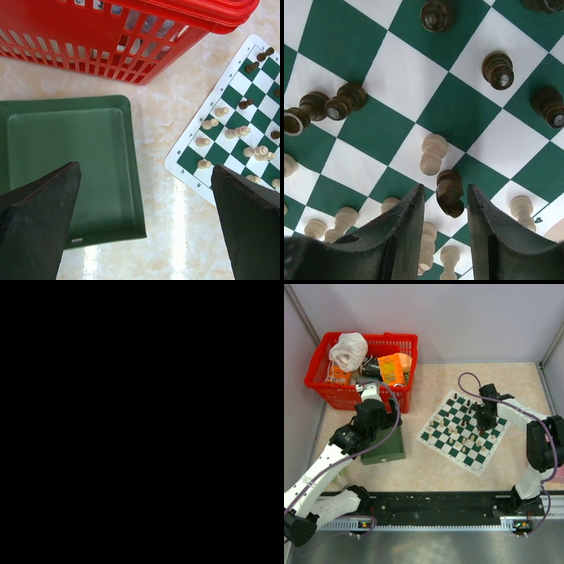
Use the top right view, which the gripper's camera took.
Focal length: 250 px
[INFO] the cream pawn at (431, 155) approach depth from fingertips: 1.2 cm
